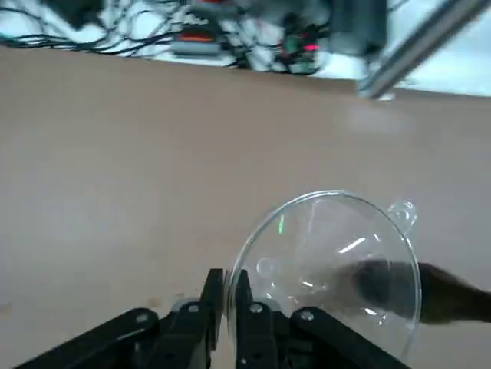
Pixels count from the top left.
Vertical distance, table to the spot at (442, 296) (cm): 19.5
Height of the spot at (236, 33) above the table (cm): 1.7
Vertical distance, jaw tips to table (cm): 37.8
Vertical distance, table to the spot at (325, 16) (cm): 5.9
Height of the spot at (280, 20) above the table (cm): 3.0
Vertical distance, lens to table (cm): 54.1
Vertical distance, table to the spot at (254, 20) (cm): 1.8
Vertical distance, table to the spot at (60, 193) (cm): 0.0
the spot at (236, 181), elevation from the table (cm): 0.0
